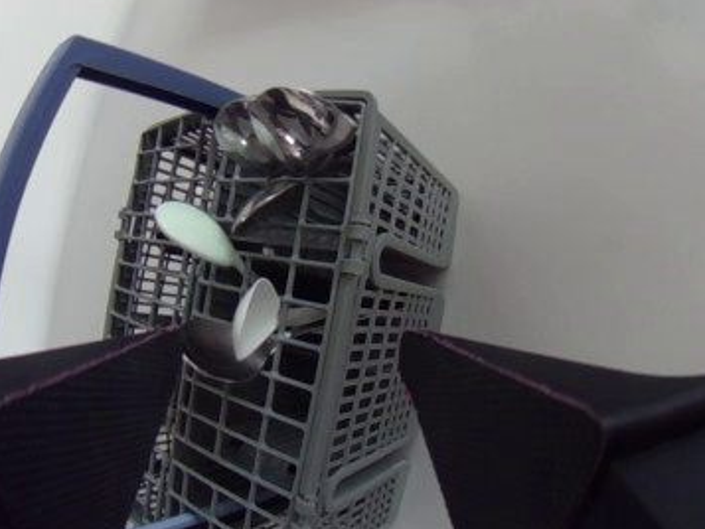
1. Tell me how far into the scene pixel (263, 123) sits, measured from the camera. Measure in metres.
0.148 m
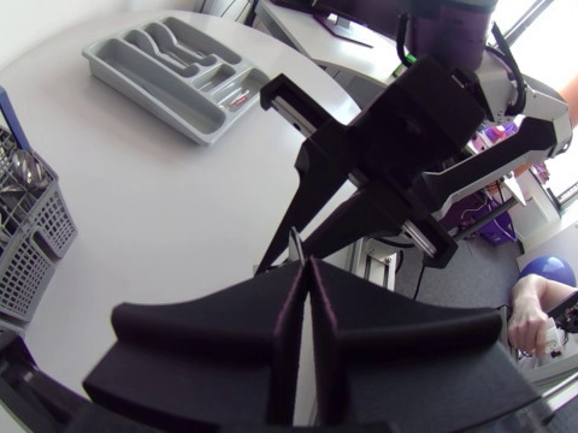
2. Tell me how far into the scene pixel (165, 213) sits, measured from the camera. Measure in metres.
0.359 m
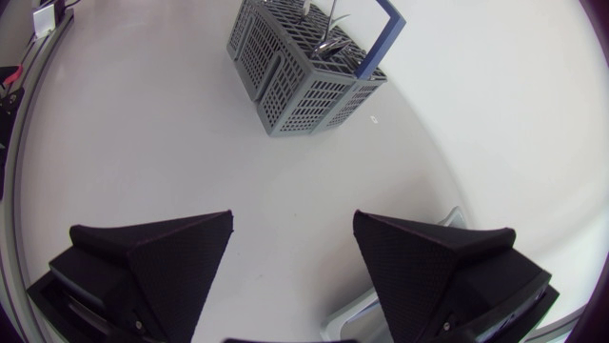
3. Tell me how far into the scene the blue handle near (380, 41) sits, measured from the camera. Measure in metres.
0.188 m
